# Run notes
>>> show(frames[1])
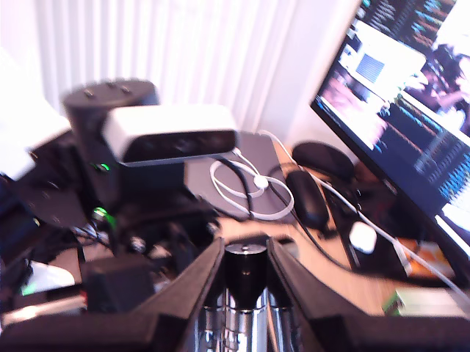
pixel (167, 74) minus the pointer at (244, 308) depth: 32 inches
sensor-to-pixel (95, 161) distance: 9 inches
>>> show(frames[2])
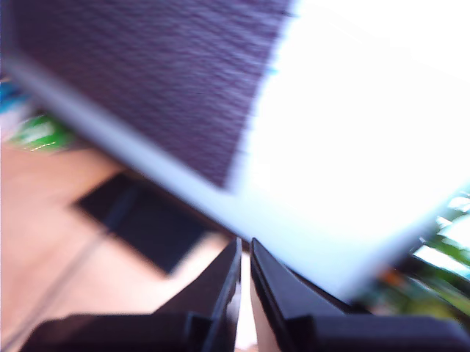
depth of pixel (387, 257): 11 inches
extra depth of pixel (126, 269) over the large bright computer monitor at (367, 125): 8 inches
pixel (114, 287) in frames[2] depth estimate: 17 inches
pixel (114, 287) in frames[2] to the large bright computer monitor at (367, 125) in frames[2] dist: 14 inches
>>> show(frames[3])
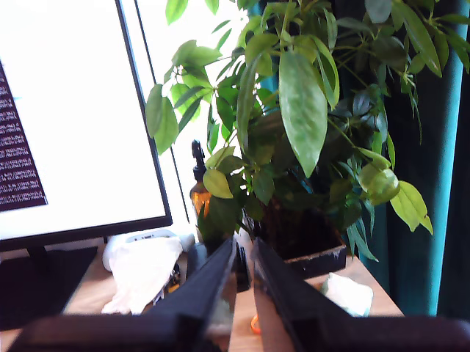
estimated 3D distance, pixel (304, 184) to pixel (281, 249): 5 inches
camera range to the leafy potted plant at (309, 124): 9 inches
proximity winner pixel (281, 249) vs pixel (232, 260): pixel (232, 260)
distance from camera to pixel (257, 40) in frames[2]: 10 inches
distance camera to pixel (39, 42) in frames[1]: 34 inches
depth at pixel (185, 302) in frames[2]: 3 inches
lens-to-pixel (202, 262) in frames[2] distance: 19 inches
